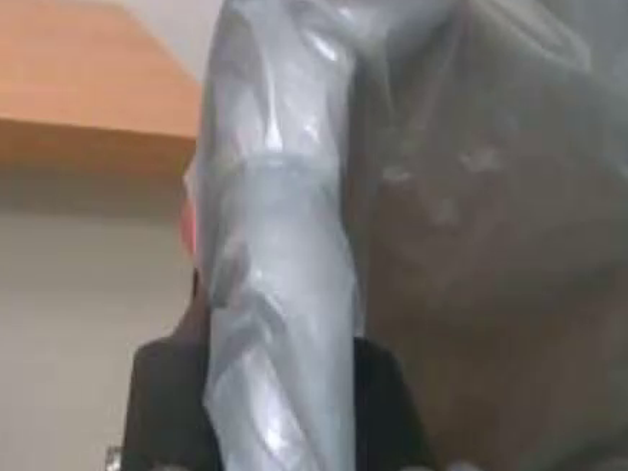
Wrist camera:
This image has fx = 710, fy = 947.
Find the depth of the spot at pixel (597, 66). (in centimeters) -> 15.1 cm
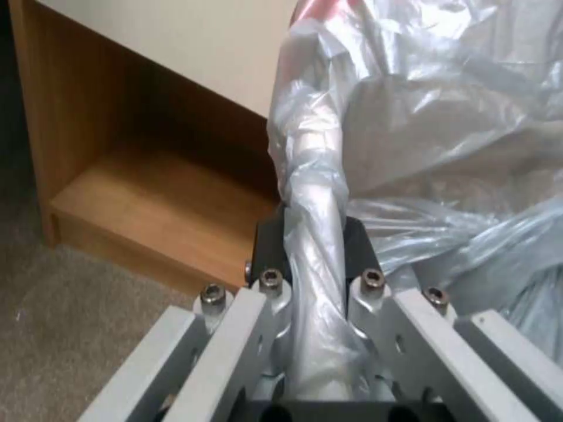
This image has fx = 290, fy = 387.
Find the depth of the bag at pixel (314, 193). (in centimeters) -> 11.5 cm
